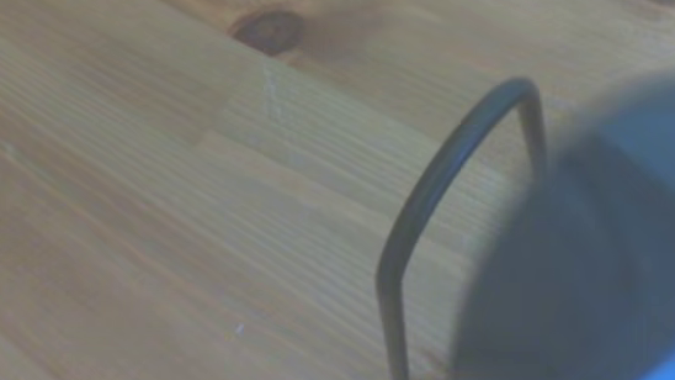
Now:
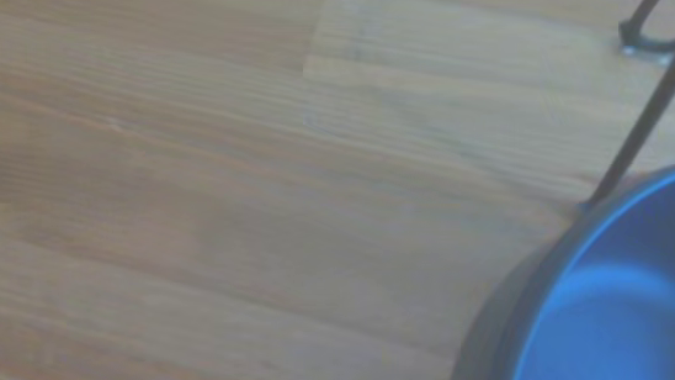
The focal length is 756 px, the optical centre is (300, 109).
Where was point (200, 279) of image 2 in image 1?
[25, 340]
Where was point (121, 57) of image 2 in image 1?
[39, 84]
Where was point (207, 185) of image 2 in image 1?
[66, 243]
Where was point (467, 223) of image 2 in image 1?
[295, 366]
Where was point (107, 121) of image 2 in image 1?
[5, 148]
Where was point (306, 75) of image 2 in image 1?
[198, 150]
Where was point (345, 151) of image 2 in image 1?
[206, 245]
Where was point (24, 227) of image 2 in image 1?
out of view
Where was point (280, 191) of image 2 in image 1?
[129, 271]
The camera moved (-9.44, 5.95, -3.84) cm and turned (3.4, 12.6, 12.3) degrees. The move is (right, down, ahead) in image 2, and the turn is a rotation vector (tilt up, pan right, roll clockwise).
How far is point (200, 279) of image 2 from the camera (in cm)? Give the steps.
Same point in image 1: (25, 340)
Lens distortion: small
With the camera's turn undone = (25, 340) rotated by (-3.4, -12.6, -12.3) degrees = (-120, 498)
Shift in x = -120 - 200 = -320 px
Pixels from centre = -120 - 300 = -420 px
Depth = (focal length * move right - pixels from centre * move ahead) / shift = (756 * (-9.44) - (-420) * (-3.84)) / (-320) = (-7136.64 - 1612.8) / (-320) = -8749.44 / (-320) = 27.3 cm
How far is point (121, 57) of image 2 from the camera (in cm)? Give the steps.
Same point in image 1: (39, 84)
Lens distortion: small
With the camera's turn undone = (39, 84) rotated by (-3.4, -12.6, -12.3) degrees = (-160, 210)
Shift in x = -160 - 121 = -281 px
Pixels from centre = -160 - 300 = -460 px
Depth = (focal length * move right - pixels from centre * move ahead) / shift = (756 * (-9.44) - (-460) * (-3.84)) / (-281) = (-7136.64 - 1766.4) / (-281) = -8903.04 / (-281) = 31.7 cm
